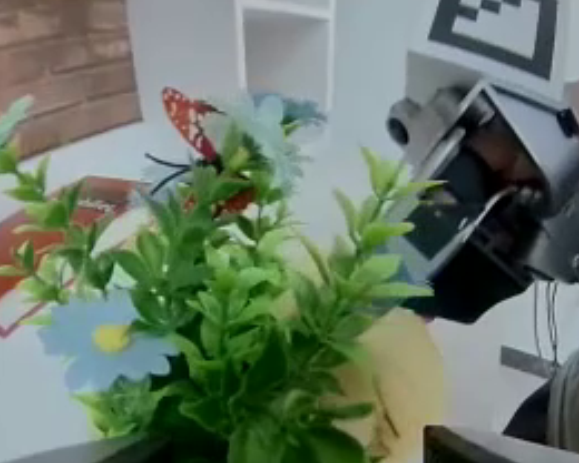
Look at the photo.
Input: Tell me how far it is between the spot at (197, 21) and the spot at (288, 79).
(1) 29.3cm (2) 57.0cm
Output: 1
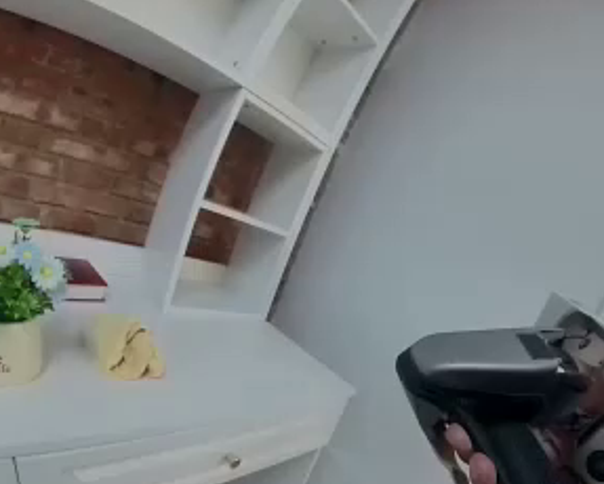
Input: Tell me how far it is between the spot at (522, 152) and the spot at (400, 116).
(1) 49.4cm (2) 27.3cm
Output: 1
